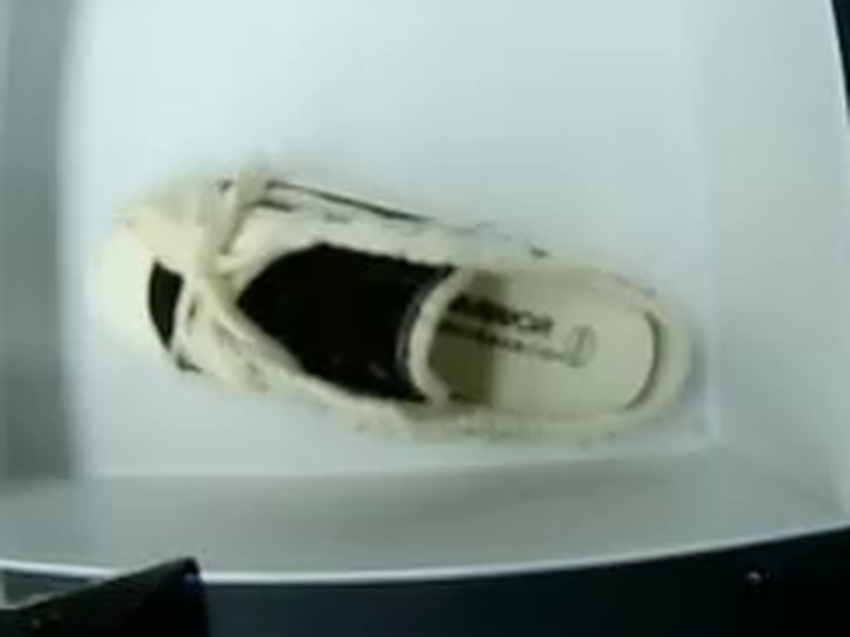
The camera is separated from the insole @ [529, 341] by 31.7 cm.
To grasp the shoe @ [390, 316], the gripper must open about 8.0 cm.
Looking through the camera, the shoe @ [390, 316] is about 27.6 cm away.
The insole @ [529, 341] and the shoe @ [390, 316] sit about 6.9 cm from each other.
